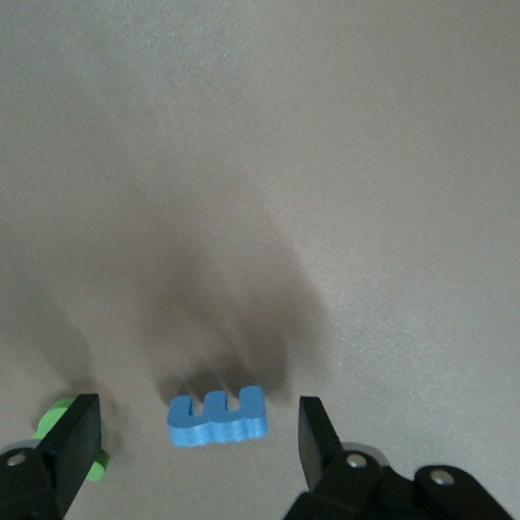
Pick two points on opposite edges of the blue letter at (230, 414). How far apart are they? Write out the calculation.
Real size ≈ 3.4 cm
Endpoints: (167, 424), (264, 410)
Size in pixels = √((264 − 167)² + (424 − 410)²) = 98 px
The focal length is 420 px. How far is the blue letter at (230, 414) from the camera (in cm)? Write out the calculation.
Depth = focal length × real size ÷ size in pixels = 420 × 3.4 ÷ 98 = 14.6 cm
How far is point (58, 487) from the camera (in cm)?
11.7
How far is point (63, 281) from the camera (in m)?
0.162
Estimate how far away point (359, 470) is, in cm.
10.6
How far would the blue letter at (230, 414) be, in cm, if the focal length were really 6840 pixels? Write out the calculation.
Depth = focal length × real size ÷ size in pixels = 6840 × 3.4 ÷ 98 = 237.3 cm
